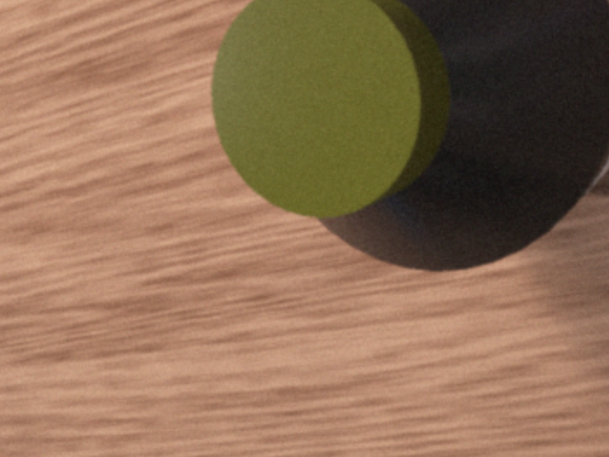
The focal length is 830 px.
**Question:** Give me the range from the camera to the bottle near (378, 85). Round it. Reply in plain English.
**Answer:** Depth: 11 cm.

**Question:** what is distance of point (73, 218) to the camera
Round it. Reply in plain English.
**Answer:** About 34 cm from the camera.

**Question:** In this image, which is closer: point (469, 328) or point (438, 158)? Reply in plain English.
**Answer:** It's point (438, 158).

